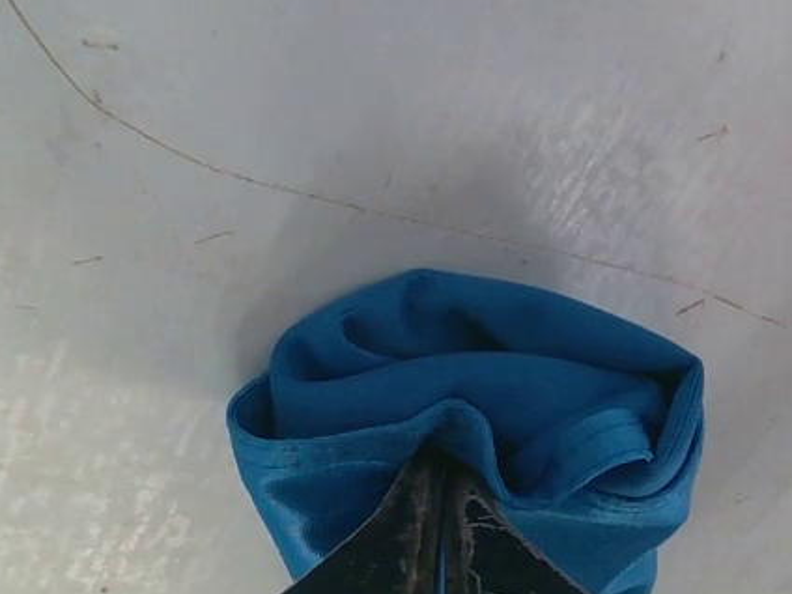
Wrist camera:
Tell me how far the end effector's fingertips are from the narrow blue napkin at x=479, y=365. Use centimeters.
2.7 cm.
